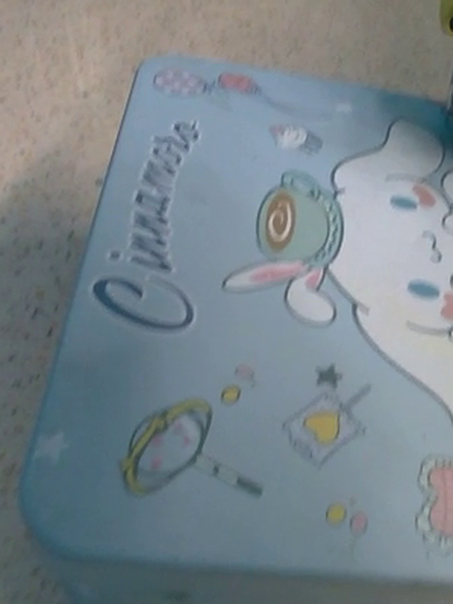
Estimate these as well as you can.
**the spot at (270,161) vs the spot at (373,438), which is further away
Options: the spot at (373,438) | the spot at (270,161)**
the spot at (270,161)

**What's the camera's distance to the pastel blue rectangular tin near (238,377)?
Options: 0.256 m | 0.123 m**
0.123 m

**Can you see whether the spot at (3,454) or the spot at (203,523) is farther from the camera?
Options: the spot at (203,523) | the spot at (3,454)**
the spot at (3,454)

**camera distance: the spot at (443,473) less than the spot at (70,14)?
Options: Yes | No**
Yes

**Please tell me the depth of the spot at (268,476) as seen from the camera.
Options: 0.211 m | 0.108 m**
0.108 m

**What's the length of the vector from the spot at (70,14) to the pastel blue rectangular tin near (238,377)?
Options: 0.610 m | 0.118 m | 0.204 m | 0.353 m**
0.353 m

